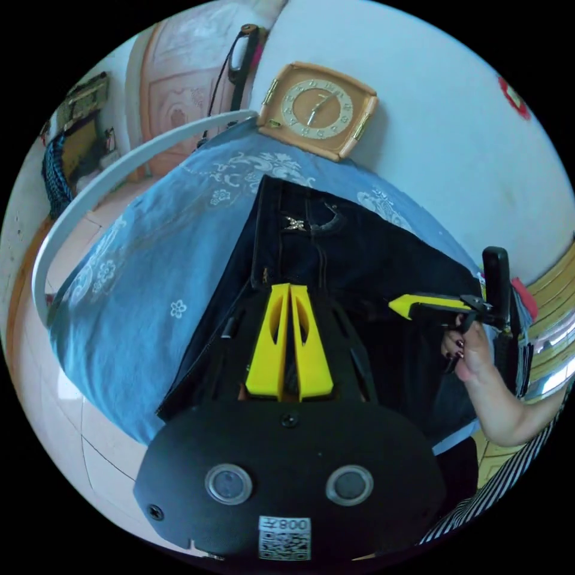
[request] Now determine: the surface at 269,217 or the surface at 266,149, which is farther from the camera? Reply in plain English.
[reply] The surface at 266,149 sits farther back.
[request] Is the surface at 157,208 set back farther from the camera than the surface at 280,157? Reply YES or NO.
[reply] NO.
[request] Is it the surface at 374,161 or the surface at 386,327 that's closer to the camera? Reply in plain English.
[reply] The nearer one is the surface at 386,327.
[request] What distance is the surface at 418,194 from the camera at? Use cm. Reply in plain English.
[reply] Looks like 65.6 centimetres.
